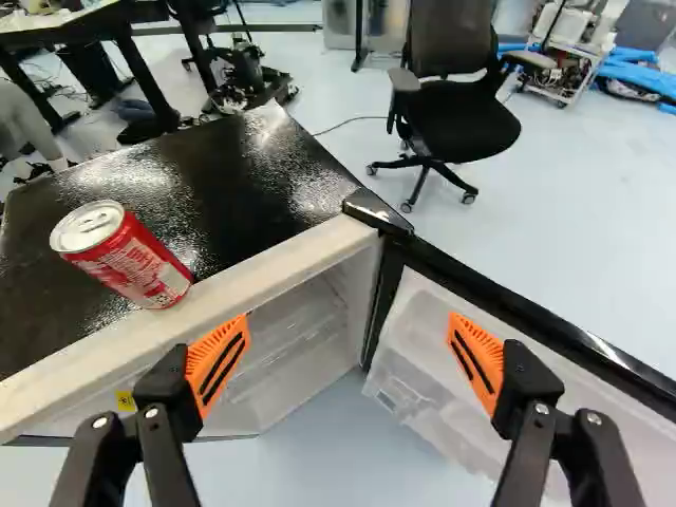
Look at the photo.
the can @ x=99, y=237 depth	183 mm
width of the can @ x=99, y=237	58 mm
